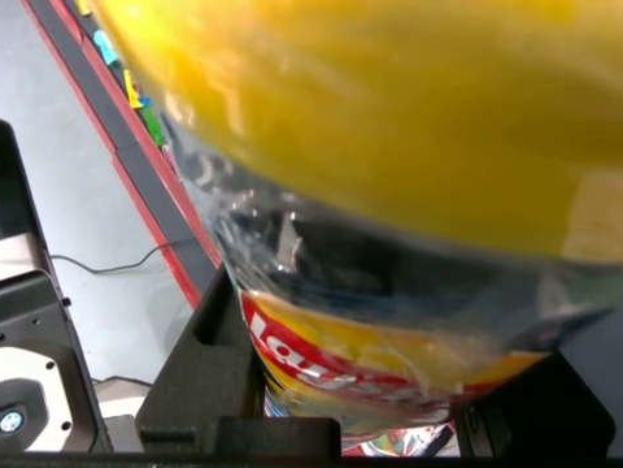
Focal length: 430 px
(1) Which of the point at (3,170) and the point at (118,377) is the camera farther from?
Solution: The point at (118,377)
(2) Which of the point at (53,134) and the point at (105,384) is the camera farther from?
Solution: The point at (53,134)
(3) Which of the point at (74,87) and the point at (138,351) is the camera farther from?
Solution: The point at (74,87)
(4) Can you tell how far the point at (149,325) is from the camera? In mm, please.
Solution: 1177 mm
